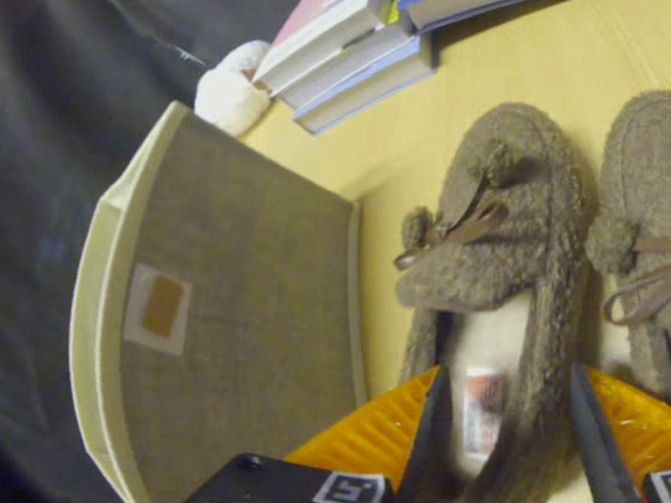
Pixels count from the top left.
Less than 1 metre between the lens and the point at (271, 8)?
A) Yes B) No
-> A) Yes
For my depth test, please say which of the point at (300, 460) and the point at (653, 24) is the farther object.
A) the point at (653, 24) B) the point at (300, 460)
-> A) the point at (653, 24)
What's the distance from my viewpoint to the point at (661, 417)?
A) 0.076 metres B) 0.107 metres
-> A) 0.076 metres
